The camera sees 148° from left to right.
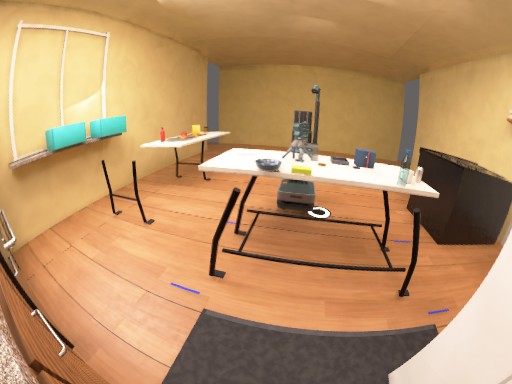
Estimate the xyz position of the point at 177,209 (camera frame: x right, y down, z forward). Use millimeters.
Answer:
(-968, 216, 2305)

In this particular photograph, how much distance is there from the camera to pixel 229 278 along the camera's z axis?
1.340 m

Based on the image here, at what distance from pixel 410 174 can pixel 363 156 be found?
17.59 inches

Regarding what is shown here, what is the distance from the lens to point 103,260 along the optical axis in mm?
1317

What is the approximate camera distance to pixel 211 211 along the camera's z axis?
2.297 m

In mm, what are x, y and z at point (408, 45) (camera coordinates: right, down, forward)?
(3040, -2920, 2316)

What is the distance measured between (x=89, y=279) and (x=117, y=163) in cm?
229.3

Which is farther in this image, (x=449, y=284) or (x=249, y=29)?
(x=249, y=29)

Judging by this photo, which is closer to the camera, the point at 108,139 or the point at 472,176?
the point at 472,176

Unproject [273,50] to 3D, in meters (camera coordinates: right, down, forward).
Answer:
(0.475, -3.844, 4.414)

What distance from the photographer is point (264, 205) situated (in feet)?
8.166

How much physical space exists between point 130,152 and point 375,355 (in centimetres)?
408.6

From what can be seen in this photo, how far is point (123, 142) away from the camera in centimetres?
282.2

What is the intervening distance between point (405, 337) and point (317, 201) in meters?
2.054

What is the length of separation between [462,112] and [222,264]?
5081 millimetres

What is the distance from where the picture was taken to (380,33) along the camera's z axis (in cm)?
230.0

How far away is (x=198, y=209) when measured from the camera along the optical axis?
2331 millimetres

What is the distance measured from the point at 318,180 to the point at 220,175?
262.4cm

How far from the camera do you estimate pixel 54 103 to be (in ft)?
4.548

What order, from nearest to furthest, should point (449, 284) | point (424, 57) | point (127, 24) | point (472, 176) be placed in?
1. point (449, 284)
2. point (472, 176)
3. point (127, 24)
4. point (424, 57)

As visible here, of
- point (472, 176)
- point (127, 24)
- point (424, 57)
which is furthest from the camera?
point (424, 57)

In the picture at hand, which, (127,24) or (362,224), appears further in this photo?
(127,24)

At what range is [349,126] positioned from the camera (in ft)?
20.018
